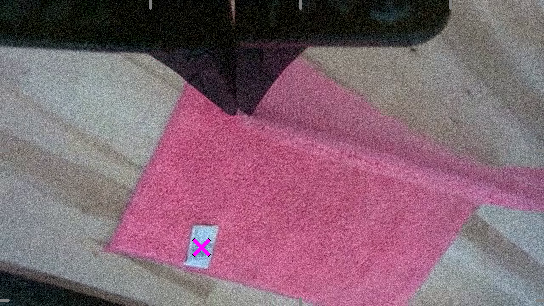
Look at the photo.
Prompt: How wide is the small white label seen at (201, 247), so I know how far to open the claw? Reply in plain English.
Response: The width of the small white label seen at (201, 247) is 1.9cm.

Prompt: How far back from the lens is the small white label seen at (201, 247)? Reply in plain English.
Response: The camera sees the small white label seen at (201, 247) at a depth of 22.5cm.

